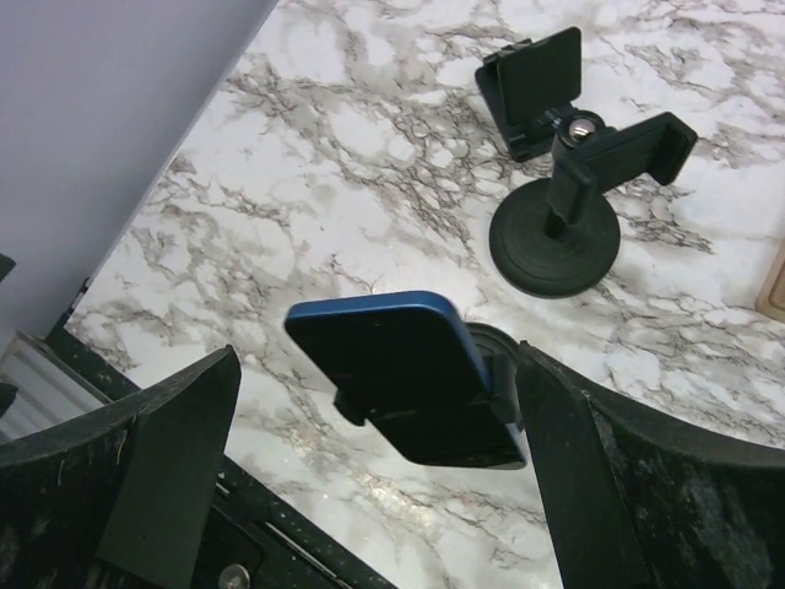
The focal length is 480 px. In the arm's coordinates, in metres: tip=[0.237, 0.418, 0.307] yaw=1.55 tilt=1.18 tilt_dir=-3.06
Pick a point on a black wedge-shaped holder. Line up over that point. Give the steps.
Black wedge-shaped holder: at (535, 74)
Where the gripper would land: (412, 381)
Gap right in the picture ≈ 0.078 m
Gap up in the picture ≈ 0.264 m
Picture right, in the arm's axes = (cos(yaw), sin(yaw)) = (cos(1.55), sin(1.55)) = (0.021, 1.000)
Picture up, in the arm's axes = (-sin(yaw), cos(yaw)) = (-1.000, 0.021)
Move = gap right × picture right + gap up × picture up = 0.078 × (0.021, 1.000) + 0.264 × (-1.000, 0.021) = (-0.262, 0.084) m
Target = tip + move = (0.237, 0.418) + (-0.262, 0.084) = (-0.025, 0.502) m
Length of the move = √((-0.262)² + 0.084²) = 0.275 m
Lined up before moving (within 0.02 m)? 0.275 ≥ 0.02, so no
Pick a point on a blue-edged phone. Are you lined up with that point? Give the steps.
Blue-edged phone: at (411, 368)
Where the gripper would land: (412, 381)
Gap right in the picture ≈ 0.000 m
Gap up in the picture ≈ 0.004 m
Picture right, in the arm's axes = (cos(yaw), sin(yaw)) = (cos(1.55), sin(1.55)) = (0.021, 1.000)
Picture up, in the arm's axes = (-sin(yaw), cos(yaw)) = (-1.000, 0.021)
Move = gap right × picture right + gap up × picture up = 0.000 × (0.021, 1.000) + 0.004 × (-1.000, 0.021) = (-0.004, 0.000) m
Target = tip + move = (0.237, 0.418) + (-0.004, 0.000) = (0.233, 0.418) m
Length of the move = √((-0.004)² + 0.000²) = 0.004 m
Lined up (within 0.02 m)? 0.004 < 0.02, so yes
